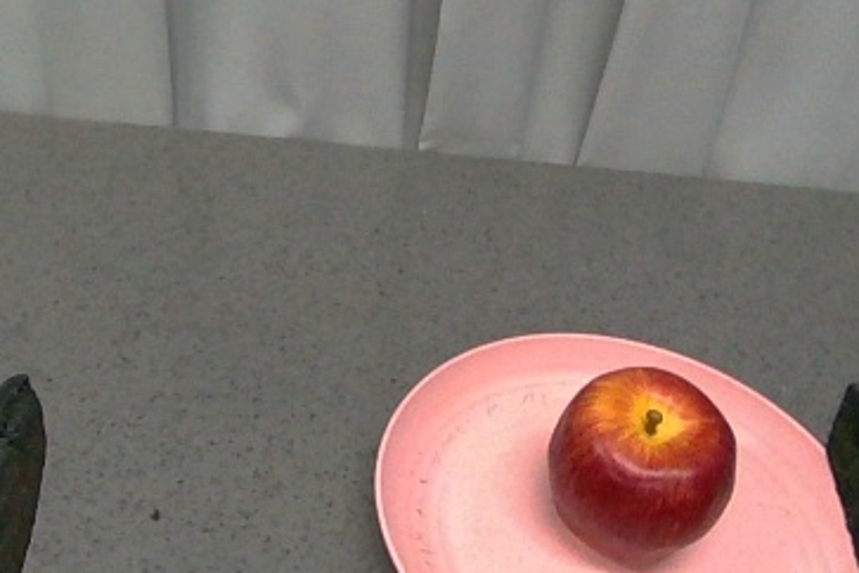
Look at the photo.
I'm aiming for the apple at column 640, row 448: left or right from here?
Confirmed: right.
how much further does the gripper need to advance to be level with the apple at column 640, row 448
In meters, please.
Something like 0.217 m.
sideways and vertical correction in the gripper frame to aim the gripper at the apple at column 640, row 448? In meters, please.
It's 0.114 m to the right and 0.204 m down.
